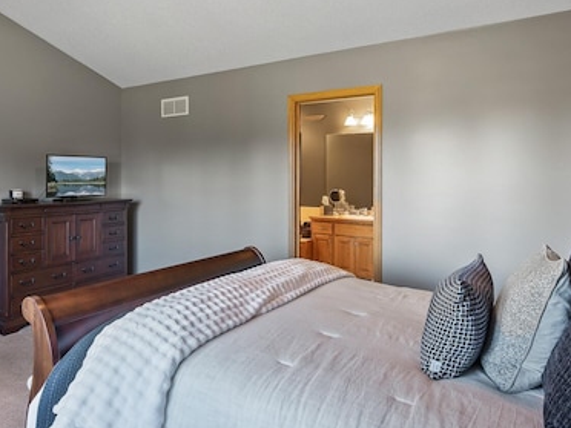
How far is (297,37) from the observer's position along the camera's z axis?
3.82 metres

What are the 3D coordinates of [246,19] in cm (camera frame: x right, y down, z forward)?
(-33, -162, 363)

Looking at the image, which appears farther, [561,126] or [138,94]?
[138,94]

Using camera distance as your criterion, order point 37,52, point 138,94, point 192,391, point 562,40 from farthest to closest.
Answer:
1. point 138,94
2. point 37,52
3. point 562,40
4. point 192,391

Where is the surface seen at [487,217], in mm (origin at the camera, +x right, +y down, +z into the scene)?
(1410, 0, 3586)

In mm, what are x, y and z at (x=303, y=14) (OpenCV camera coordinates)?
(127, -1576, 3511)

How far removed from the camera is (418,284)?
3863 mm

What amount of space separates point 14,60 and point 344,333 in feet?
12.9

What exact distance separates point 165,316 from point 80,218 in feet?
9.82

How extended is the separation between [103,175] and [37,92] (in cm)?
111

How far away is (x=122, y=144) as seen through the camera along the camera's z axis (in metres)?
5.13

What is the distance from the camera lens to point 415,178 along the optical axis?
378 centimetres

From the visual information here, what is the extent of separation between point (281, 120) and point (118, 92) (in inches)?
84.7

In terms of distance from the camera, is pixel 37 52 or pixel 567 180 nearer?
pixel 567 180

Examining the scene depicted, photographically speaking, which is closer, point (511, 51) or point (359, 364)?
point (359, 364)

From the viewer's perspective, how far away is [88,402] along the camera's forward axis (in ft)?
4.67

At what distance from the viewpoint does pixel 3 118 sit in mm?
3792

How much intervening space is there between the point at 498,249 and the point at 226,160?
2.44 m

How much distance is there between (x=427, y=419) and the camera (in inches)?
49.8

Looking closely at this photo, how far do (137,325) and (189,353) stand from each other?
23cm

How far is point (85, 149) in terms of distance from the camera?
4.67m

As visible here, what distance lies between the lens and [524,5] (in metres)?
3.23

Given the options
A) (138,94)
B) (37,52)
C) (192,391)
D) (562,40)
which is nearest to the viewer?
(192,391)
